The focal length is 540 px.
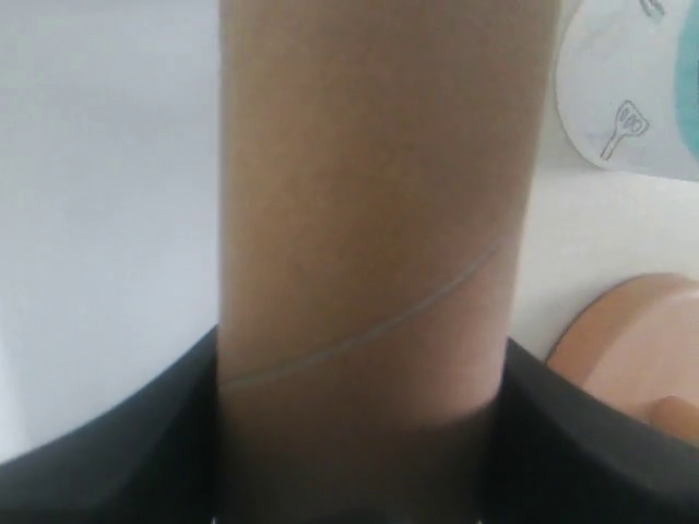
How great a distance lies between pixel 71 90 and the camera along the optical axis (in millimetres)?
157

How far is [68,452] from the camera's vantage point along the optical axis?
0.070 m

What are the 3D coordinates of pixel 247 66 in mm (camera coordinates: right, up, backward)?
(-14, 24, -74)

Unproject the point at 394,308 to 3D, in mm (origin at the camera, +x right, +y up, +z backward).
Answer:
(7, -10, -78)

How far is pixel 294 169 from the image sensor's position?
74 mm

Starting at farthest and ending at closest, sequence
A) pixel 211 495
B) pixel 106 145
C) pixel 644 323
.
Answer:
pixel 644 323 → pixel 106 145 → pixel 211 495

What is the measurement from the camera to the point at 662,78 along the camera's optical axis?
0.537 ft

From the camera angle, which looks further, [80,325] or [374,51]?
[80,325]

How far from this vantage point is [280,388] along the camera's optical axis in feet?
0.272

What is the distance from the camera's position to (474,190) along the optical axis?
76 mm

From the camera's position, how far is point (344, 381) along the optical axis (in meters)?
0.080

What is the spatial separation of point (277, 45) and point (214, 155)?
4.25 inches

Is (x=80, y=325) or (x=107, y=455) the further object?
(x=80, y=325)

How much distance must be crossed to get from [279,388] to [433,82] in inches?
1.97

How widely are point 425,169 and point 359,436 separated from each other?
0.041 m

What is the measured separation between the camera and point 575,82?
0.657 ft

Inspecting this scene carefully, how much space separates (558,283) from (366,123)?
0.186 m
